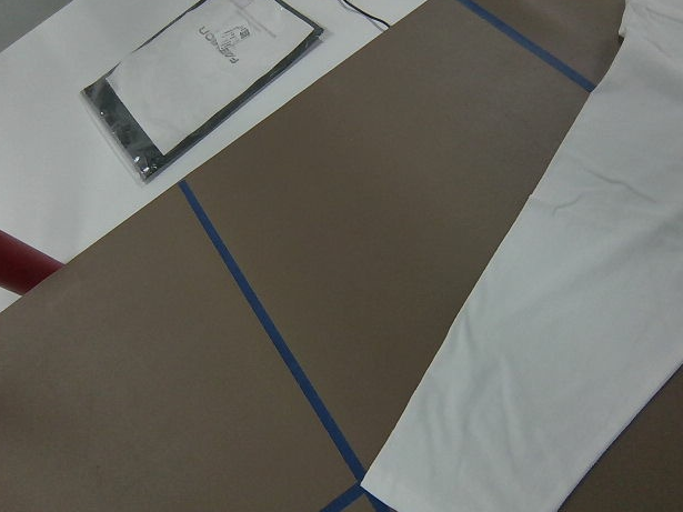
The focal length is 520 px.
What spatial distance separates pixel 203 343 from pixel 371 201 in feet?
0.731

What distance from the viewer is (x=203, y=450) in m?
0.474

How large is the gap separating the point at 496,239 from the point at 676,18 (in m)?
0.305

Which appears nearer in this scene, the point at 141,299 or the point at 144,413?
the point at 144,413

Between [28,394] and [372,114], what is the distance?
48.1cm

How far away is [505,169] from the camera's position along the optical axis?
1.663 ft

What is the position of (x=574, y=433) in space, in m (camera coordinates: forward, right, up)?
(0.397, 0.180, -0.137)

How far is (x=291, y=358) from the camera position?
487 millimetres

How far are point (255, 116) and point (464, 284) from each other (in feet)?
1.494

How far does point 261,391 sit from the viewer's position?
1.580 ft

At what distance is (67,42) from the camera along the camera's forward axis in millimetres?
991

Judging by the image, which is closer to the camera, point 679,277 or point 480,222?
point 679,277

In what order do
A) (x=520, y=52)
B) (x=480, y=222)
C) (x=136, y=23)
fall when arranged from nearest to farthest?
(x=480, y=222) → (x=520, y=52) → (x=136, y=23)

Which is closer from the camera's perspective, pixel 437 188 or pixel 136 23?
pixel 437 188

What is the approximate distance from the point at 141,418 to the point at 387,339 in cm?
25.2

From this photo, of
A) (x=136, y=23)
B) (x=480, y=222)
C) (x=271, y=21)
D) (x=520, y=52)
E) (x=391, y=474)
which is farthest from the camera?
(x=136, y=23)

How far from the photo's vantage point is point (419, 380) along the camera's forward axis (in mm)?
447

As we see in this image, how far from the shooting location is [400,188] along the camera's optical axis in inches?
20.91

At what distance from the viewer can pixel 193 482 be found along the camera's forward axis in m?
0.464

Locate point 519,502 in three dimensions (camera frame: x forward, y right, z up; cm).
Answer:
(38.8, 13.4, -18.6)

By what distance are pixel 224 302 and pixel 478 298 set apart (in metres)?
0.253

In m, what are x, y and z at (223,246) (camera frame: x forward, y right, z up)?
(0.562, -0.128, 0.011)

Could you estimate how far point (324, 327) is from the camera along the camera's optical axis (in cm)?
49.1
